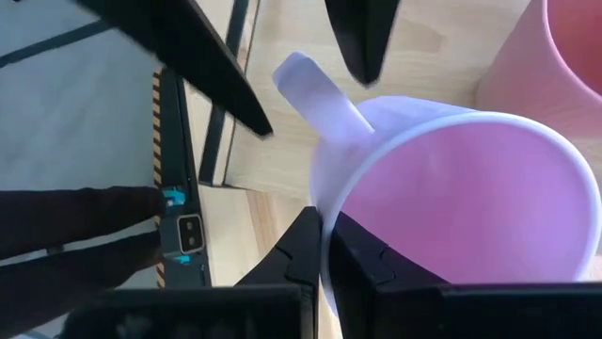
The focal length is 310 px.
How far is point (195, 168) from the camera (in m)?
0.405
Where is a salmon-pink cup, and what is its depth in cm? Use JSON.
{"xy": [540, 85], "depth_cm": 12.3}
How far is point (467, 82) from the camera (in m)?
0.205
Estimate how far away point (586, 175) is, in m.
0.086
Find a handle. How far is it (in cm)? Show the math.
Location: (310, 90)
Opposite edges: (283, 62), (356, 140)
Apparent size = √((356 - 283)² + (140 - 62)²) = 107 px
Physical size ≈ 3.1 cm
Distance = focal length · physical size / apparent size = 310 · 3.1 / 107 = 9.0 cm
